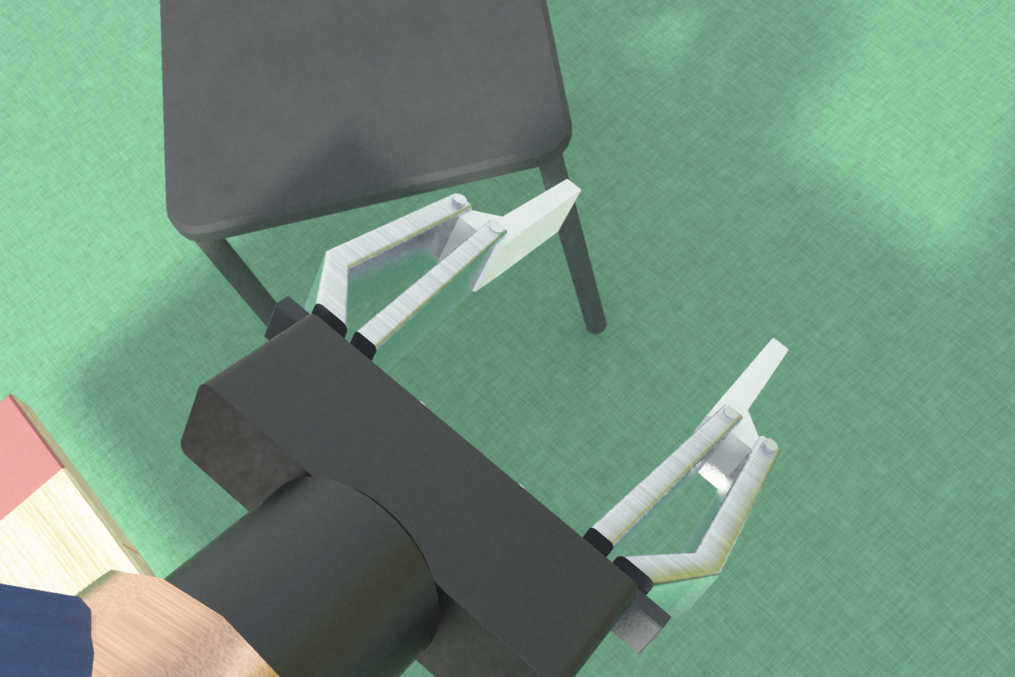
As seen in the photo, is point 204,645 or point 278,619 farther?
point 278,619

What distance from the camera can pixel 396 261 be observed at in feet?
1.234

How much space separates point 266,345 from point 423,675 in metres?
1.275

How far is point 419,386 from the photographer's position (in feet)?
5.537

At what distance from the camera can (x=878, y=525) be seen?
1.500 meters

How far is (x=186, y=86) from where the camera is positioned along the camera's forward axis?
1380 millimetres

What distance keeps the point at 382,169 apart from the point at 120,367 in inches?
27.34

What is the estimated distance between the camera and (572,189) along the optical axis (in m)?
0.424

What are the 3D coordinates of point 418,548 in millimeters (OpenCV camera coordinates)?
(-20, 48, 283)

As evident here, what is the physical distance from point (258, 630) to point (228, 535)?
0.103ft

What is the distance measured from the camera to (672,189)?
1743 mm

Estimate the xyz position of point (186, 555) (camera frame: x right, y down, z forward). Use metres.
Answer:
(-0.426, 0.288, 1.648)

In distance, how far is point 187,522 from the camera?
166.7cm

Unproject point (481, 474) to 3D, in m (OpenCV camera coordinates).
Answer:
(-0.007, 0.035, 0.316)

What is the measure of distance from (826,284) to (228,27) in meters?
0.824

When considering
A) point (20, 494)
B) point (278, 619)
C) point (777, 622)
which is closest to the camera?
point (278, 619)

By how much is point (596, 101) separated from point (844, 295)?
471 millimetres

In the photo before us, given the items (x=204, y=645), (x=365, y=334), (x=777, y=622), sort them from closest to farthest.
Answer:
1. (x=204, y=645)
2. (x=365, y=334)
3. (x=777, y=622)

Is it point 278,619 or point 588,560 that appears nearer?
point 278,619

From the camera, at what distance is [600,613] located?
0.988 ft

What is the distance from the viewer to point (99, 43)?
80.87 inches

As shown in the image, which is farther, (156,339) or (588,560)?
(156,339)
